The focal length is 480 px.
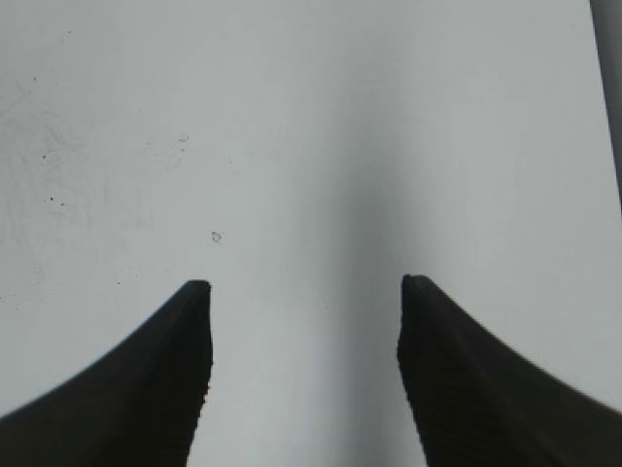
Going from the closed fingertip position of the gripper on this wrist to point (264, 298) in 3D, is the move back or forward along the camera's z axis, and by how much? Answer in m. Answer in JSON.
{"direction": "forward", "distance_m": 0.238}

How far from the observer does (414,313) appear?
0.350 ft

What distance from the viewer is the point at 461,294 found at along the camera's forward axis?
359 millimetres

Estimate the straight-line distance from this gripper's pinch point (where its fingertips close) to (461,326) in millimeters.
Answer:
41

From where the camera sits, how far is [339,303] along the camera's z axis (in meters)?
0.358

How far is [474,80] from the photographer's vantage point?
382 millimetres

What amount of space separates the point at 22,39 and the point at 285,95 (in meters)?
0.218

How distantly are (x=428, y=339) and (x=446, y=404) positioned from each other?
0.013m

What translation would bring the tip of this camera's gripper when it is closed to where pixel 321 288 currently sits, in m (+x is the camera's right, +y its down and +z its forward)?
(0.007, 0.030, 0.239)

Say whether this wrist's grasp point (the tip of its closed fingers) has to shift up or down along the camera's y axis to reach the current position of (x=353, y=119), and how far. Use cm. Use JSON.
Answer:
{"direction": "up", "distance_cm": 10.2}

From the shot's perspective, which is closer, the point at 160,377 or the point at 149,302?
the point at 160,377

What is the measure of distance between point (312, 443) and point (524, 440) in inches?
12.52

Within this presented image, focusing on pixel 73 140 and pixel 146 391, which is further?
pixel 73 140

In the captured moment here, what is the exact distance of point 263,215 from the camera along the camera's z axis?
0.368 metres

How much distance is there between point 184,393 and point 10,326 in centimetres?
33.2

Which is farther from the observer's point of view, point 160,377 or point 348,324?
point 348,324

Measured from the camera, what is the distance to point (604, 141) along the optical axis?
0.374 m

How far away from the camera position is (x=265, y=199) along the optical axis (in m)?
0.369

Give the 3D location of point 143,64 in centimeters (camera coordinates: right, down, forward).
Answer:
(-13.6, -12.1, 38.5)

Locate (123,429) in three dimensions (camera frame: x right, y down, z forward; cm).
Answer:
(-2.5, 2.9, 6.4)

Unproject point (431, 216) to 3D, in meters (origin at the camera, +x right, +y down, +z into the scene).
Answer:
(0.091, 0.001, 0.367)

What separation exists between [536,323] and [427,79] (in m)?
0.204

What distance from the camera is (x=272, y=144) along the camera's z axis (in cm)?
37.5

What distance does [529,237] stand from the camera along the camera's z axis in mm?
363

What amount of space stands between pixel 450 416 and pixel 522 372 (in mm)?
17
